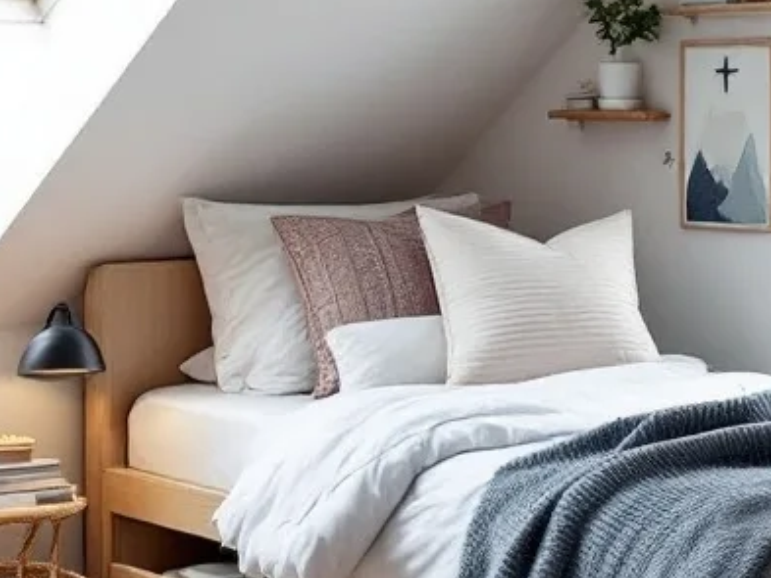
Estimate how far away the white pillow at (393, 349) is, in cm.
443.0
